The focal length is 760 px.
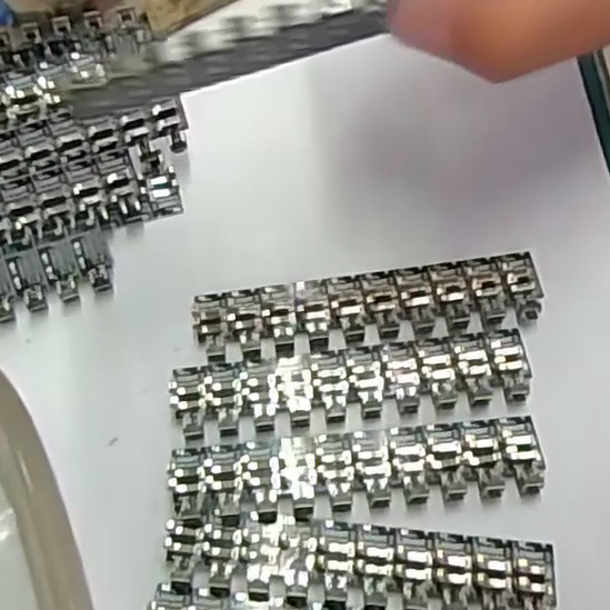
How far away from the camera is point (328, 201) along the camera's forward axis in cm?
27.5

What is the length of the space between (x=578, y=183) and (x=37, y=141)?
181 mm

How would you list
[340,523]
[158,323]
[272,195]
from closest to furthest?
[340,523] → [158,323] → [272,195]

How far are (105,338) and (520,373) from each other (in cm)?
13.3

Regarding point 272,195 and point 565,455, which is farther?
point 272,195

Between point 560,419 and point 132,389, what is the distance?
0.132 m

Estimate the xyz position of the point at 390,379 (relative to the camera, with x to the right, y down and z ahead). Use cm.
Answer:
(2.6, 2.3, 23.9)

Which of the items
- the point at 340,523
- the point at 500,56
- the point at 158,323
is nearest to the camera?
the point at 500,56

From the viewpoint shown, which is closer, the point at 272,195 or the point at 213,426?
the point at 213,426

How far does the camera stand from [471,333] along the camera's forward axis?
247 millimetres

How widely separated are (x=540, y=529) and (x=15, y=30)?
0.779 ft

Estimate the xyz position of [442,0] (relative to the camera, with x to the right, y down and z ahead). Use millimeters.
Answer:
(33, -73, 192)

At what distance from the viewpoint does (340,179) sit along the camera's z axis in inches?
10.82

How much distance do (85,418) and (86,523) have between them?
0.109ft

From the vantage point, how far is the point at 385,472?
0.227 metres

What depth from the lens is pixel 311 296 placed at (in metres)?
0.250

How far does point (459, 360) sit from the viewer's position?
0.793ft

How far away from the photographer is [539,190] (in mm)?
269

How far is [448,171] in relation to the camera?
0.895ft

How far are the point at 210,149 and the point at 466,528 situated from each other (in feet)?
0.495

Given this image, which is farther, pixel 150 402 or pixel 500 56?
pixel 150 402

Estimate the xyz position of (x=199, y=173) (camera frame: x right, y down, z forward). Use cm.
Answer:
(-3.7, -4.6, 26.8)

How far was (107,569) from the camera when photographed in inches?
8.50
